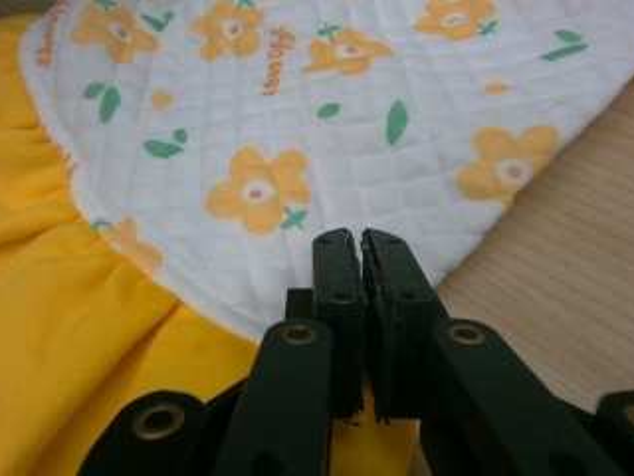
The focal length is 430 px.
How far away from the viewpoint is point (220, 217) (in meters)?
0.12

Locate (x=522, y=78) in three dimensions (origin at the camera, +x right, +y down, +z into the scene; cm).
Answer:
(6.5, -5.0, 13.5)

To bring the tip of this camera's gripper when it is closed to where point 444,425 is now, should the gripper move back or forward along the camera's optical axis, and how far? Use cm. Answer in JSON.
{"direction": "back", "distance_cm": 4.4}

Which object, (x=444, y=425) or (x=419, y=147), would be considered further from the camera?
(x=419, y=147)

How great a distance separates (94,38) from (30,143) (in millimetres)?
46

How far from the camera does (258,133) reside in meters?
0.14

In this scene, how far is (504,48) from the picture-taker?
14.4 centimetres

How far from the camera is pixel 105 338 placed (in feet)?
0.29

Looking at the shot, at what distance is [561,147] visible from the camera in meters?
0.12

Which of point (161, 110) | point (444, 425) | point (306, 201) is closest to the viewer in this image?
point (444, 425)

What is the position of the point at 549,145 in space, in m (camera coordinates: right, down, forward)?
(0.066, -0.026, 0.120)

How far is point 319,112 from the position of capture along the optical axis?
0.445 ft

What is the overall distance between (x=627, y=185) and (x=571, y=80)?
0.118ft

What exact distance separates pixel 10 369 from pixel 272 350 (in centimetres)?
5.7

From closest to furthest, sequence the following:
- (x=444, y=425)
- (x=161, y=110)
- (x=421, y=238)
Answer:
(x=444, y=425)
(x=421, y=238)
(x=161, y=110)

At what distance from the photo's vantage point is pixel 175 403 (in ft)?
0.19

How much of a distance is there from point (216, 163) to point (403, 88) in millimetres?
63

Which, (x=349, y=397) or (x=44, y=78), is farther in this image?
(x=44, y=78)

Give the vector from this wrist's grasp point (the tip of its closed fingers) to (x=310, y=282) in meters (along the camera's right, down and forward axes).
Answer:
(-0.011, 0.003, -0.020)

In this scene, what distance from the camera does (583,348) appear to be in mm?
107

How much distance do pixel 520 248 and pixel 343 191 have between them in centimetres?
5.3

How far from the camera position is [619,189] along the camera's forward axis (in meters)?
0.13

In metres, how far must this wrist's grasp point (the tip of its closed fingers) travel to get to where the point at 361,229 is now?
0.01

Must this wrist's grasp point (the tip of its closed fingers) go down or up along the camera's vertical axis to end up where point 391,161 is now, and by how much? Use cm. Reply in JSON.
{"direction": "up", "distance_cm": 2.9}

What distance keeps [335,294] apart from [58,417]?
0.189 feet

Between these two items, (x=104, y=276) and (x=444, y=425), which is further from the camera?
(x=104, y=276)

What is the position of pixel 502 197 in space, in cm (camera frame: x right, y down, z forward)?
(5.1, -1.1, 11.7)
